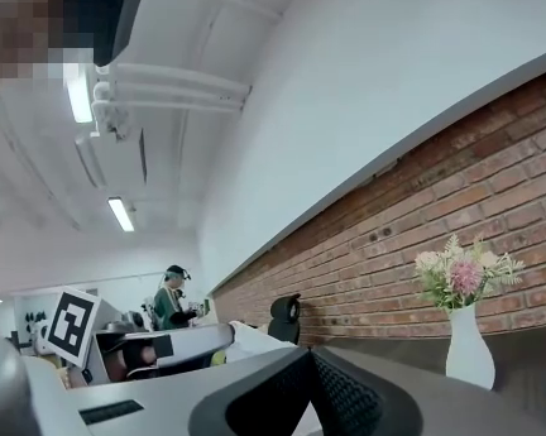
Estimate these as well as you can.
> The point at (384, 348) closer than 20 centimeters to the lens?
no
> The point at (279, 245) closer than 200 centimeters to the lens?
yes
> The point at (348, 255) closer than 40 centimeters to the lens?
no
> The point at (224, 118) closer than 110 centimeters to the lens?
no
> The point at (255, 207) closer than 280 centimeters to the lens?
yes
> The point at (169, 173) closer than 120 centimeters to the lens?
no
